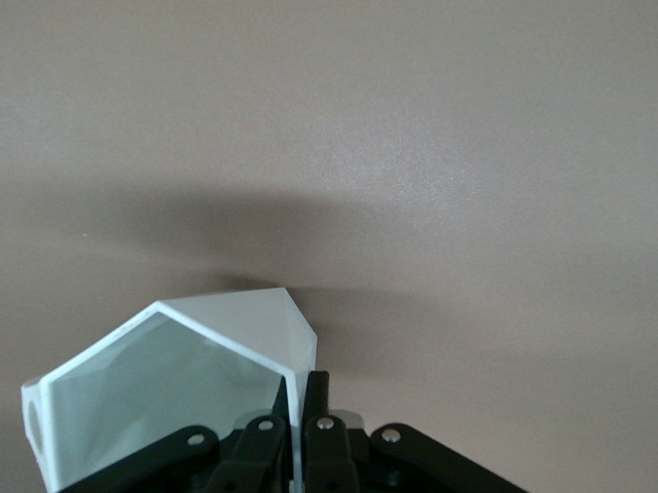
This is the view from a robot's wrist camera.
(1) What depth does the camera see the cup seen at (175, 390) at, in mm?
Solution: 173 mm
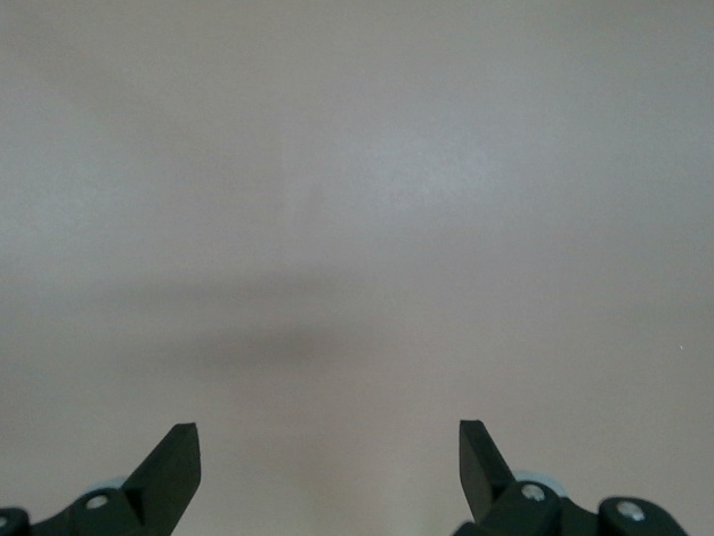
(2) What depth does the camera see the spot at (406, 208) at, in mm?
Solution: 612 mm
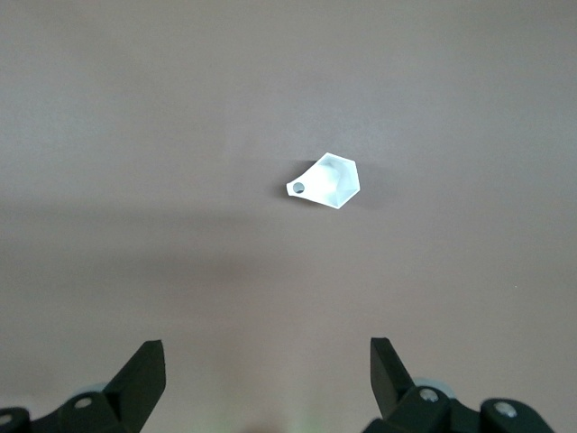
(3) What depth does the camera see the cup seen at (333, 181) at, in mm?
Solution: 560 mm
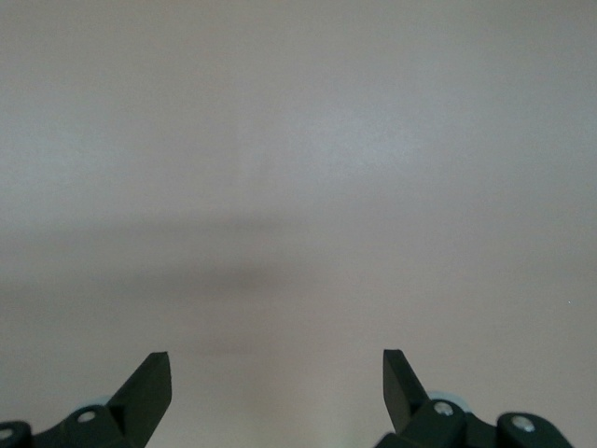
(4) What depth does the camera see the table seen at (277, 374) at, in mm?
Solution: 647 mm
